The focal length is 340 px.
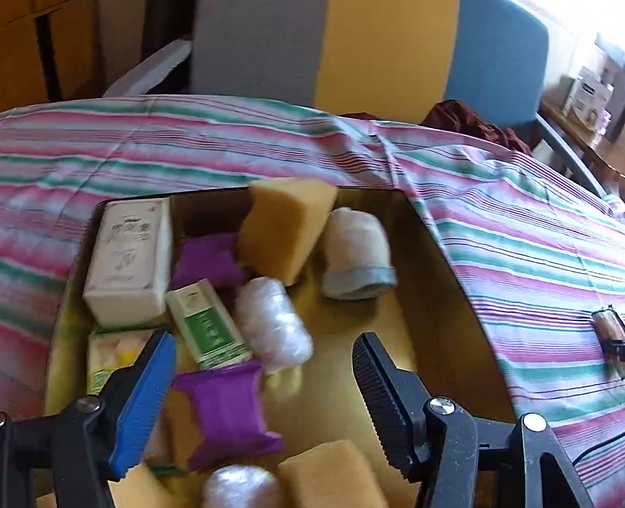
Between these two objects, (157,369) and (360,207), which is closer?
(157,369)

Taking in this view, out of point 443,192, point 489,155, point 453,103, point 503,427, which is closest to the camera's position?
point 503,427

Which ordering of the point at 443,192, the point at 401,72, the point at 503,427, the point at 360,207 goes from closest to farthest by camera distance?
the point at 503,427 → the point at 360,207 → the point at 443,192 → the point at 401,72

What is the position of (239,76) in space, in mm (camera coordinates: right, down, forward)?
(-198, -515, 880)

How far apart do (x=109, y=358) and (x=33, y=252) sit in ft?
0.56

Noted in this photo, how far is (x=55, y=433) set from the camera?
54mm

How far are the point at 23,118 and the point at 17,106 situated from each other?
46.1 cm

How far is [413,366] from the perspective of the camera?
25.1 centimetres

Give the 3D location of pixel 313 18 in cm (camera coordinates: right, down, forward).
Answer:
(2.7, -64.6, 78.0)

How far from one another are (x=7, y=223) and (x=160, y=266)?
0.24 m

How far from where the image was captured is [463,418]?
0.242ft

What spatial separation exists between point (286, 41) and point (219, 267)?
2.725 feet

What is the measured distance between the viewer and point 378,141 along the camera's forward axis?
45.6cm

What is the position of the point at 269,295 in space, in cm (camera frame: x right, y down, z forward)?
(-2.9, 2.8, 23.0)

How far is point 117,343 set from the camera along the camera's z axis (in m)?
0.20

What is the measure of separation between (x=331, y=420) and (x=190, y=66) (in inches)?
39.34

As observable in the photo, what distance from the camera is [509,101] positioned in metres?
0.89

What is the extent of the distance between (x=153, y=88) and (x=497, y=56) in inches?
39.10

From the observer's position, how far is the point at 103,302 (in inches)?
7.51

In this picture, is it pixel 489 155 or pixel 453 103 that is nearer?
pixel 489 155

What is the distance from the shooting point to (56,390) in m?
0.14

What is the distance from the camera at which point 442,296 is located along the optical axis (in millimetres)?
263
